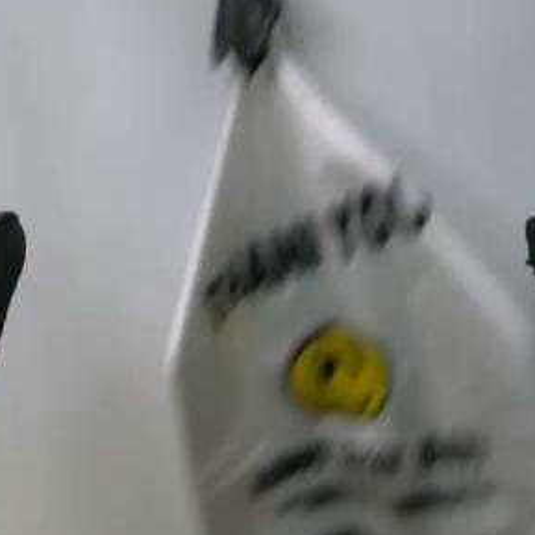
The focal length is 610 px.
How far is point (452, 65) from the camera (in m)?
0.443
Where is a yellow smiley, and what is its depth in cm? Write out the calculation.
Position in the image: (339, 374)
Edges: (296, 351), (387, 397)
Apparent size = sqrt((387 - 296)**2 + (397 - 351)**2) = 102 px
Real size ~ 8.5 cm
Distance = focal length * real size / apparent size = 610 * 8.5 / 102 = 50.8 cm
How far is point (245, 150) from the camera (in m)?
0.509
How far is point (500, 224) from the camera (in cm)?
44.2
